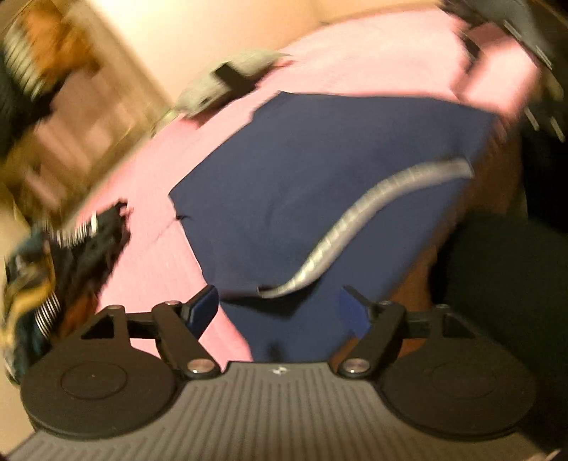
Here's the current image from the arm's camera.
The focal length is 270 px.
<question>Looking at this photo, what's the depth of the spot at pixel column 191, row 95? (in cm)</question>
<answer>Roughly 78.0cm.</answer>
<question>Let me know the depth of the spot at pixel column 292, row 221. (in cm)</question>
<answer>25.3cm, roughly.</answer>
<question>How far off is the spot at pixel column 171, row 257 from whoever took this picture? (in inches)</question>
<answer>The depth is 13.8in.</answer>
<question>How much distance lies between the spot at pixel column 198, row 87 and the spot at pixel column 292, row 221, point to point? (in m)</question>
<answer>My estimate is 0.767m.</answer>
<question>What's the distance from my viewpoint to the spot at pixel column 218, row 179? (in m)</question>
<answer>Roughly 0.399m.</answer>
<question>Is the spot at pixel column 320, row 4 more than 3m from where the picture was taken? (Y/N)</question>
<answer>N.</answer>
